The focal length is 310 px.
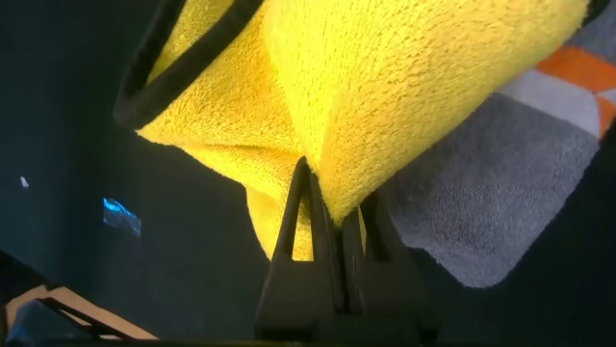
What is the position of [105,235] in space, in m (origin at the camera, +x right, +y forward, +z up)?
(-0.244, 0.377, -0.071)

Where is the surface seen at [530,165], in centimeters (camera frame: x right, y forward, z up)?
(11.7, 16.2, 0.6)

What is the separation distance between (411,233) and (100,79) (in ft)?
1.121

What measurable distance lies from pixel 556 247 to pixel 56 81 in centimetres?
50.1

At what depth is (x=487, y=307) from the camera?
0.227m

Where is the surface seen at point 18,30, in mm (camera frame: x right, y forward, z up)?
(-335, 361, 171)

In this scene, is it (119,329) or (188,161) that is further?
(119,329)

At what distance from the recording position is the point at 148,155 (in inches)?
12.72

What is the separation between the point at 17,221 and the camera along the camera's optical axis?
1.468 feet

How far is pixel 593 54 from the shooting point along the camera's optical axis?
0.482ft

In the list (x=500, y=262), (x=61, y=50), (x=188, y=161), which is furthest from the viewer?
(x=61, y=50)

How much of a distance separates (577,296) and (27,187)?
23.70 inches

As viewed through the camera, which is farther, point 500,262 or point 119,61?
point 119,61

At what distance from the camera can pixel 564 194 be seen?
0.165 metres

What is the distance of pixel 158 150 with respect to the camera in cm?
31.7

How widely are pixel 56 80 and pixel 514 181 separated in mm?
454

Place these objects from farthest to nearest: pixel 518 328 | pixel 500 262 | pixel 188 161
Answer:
1. pixel 188 161
2. pixel 518 328
3. pixel 500 262

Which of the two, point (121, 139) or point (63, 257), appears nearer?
point (121, 139)

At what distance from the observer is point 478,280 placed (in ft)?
0.623

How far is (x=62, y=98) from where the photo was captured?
14.05 inches

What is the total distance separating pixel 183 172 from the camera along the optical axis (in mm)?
309

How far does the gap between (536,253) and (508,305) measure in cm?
4.3

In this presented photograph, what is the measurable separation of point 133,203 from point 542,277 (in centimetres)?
38.1
